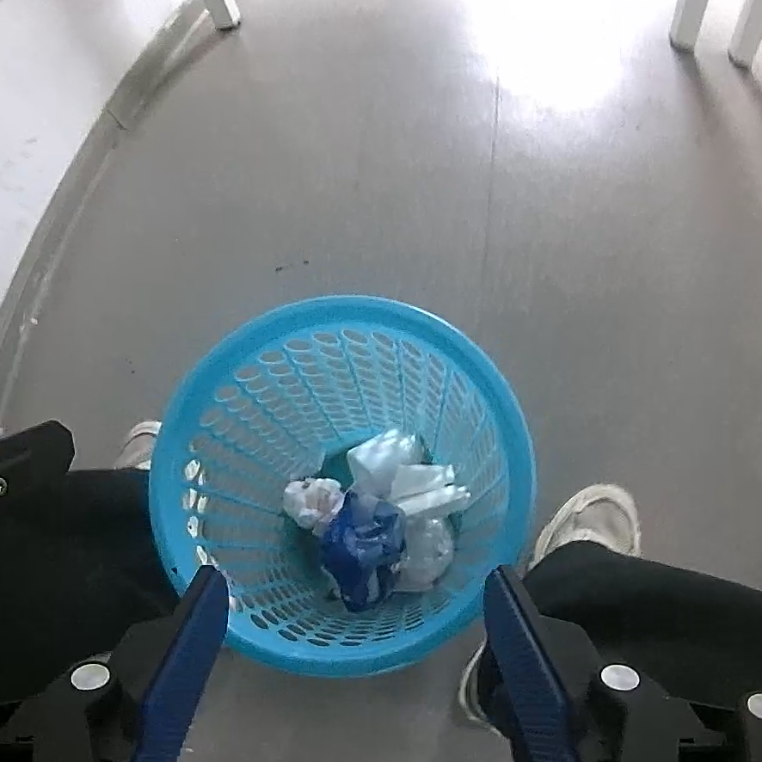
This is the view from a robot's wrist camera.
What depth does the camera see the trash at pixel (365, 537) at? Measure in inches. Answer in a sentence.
From the viewpoint of this photo, the trash at pixel (365, 537) is 18 inches away.
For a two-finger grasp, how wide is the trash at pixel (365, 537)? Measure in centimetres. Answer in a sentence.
The trash at pixel (365, 537) has a width of 7 centimetres.
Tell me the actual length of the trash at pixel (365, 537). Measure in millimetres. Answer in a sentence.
Physically, the trash at pixel (365, 537) is about 102 millimetres in length.
